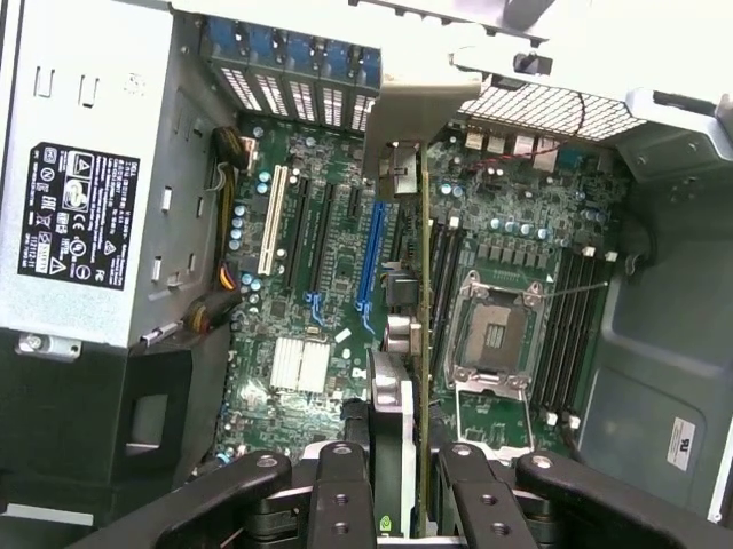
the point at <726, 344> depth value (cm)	26
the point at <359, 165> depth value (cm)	36
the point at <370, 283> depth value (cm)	36
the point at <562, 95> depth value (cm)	27
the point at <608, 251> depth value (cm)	37
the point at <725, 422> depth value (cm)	25
